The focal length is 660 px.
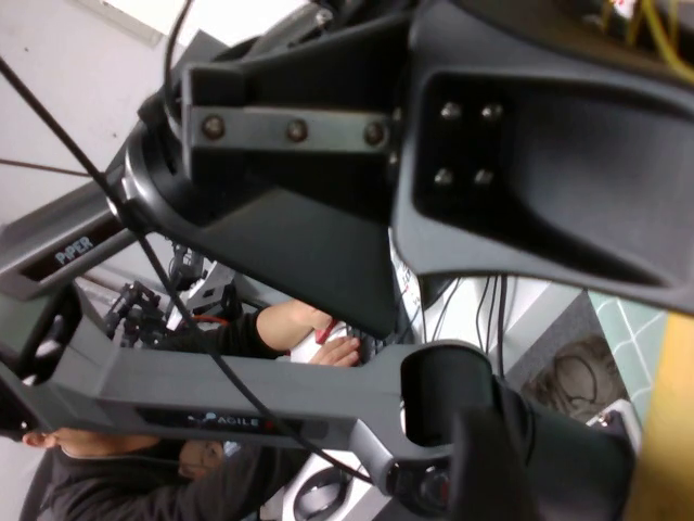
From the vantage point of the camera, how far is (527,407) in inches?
17.06

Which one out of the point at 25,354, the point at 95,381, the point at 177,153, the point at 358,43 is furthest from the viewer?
the point at 95,381

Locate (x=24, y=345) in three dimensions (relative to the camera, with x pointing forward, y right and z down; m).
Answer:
(0.363, -0.176, 0.039)

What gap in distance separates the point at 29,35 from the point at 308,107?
2.472 metres

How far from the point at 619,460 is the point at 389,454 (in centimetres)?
16.1

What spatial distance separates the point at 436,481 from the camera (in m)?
0.405

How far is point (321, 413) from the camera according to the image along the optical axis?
16.39 inches

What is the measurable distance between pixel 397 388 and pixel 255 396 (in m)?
0.091

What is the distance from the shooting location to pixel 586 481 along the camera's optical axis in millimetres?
435

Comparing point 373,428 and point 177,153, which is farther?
point 373,428

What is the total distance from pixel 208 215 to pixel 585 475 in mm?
298

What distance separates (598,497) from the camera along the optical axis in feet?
1.450

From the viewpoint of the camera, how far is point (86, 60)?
7.513 ft

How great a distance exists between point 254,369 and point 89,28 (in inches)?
86.32

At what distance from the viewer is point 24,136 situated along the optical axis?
2.182 meters

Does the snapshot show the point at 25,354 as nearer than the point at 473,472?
No

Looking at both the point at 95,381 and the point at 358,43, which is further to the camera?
the point at 95,381

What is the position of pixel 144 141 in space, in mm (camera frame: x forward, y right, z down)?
(317, -96, -64)

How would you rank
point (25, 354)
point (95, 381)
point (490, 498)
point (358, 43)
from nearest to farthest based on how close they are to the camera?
1. point (490, 498)
2. point (358, 43)
3. point (25, 354)
4. point (95, 381)

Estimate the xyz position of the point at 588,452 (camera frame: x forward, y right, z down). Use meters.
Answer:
(0.436, 0.160, 0.117)

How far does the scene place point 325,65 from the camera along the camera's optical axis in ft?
0.456

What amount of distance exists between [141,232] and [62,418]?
0.454 ft

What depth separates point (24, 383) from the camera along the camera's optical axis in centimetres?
38.3
